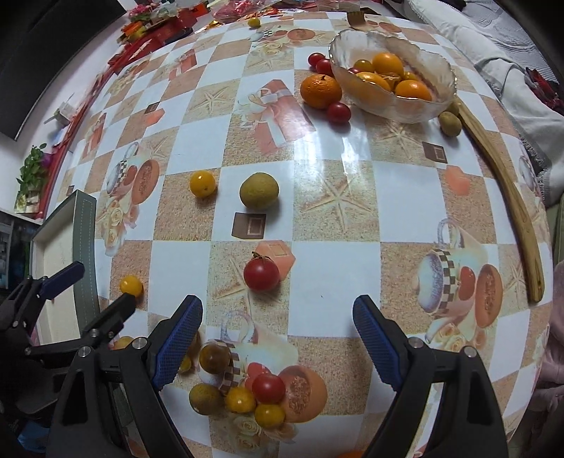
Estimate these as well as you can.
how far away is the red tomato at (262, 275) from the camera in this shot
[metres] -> 0.133 m
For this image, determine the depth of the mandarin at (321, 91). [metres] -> 0.148 m
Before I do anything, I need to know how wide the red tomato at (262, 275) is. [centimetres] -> 2.4 cm
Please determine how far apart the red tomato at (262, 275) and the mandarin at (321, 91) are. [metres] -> 0.155 m
